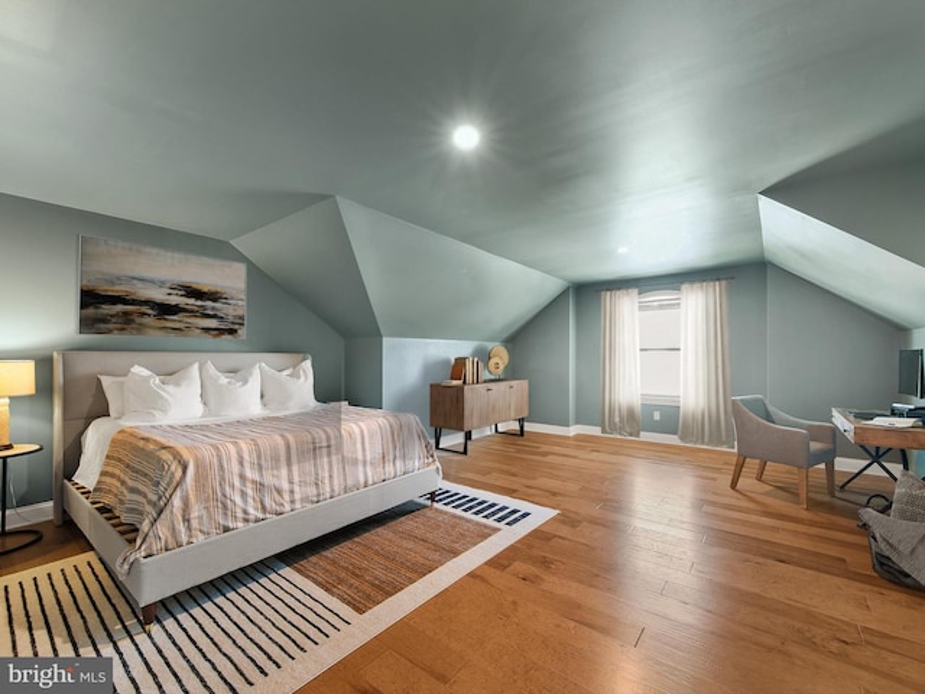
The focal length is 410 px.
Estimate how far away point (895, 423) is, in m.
2.766
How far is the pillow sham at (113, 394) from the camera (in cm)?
296.9
